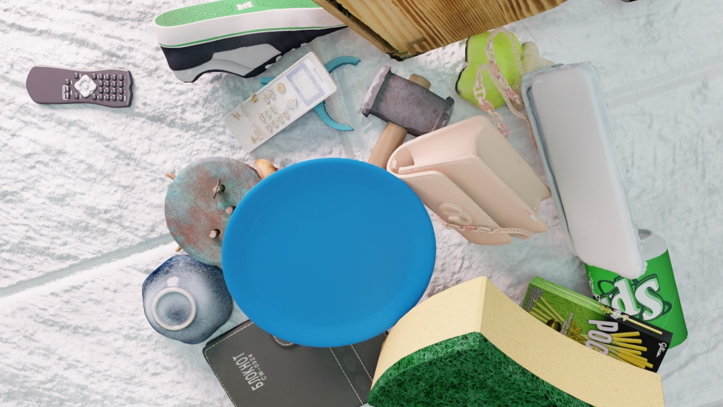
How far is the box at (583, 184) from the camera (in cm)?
52.7
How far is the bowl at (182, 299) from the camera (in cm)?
61.1
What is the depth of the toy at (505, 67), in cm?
59.6
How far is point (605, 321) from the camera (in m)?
0.57
